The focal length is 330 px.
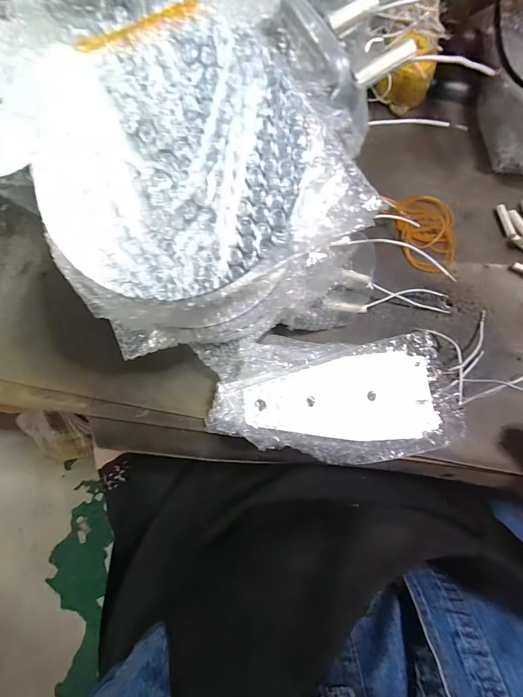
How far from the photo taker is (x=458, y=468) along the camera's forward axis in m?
0.278

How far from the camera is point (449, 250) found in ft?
1.053

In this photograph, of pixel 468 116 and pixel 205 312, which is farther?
pixel 468 116

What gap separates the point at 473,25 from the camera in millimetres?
371

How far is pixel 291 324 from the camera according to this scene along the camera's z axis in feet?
0.916

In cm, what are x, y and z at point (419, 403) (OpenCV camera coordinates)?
(11.9, 4.1, 24.8)

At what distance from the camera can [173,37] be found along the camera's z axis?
137mm

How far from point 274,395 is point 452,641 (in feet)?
0.535

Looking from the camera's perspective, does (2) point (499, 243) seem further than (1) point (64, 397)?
Yes

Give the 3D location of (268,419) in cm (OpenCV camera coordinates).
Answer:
(0.5, 5.1, 23.8)

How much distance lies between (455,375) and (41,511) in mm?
1130

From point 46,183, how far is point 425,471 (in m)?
0.331

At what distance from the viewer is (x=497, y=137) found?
1.119 ft

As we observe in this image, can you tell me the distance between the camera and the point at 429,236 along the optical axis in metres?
0.326

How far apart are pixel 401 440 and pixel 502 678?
0.407ft

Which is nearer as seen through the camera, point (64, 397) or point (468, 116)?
point (64, 397)

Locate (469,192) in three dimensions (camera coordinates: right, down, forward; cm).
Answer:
(21.9, -16.4, 34.7)

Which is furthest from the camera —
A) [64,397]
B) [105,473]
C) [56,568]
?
[56,568]

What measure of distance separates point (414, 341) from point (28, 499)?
1.139 meters

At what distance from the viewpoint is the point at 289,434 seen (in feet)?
0.781

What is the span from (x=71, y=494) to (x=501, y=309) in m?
1.114

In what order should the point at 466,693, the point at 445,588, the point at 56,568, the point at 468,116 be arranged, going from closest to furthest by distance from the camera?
the point at 466,693 < the point at 445,588 < the point at 468,116 < the point at 56,568

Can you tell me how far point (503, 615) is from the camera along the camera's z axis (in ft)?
0.595
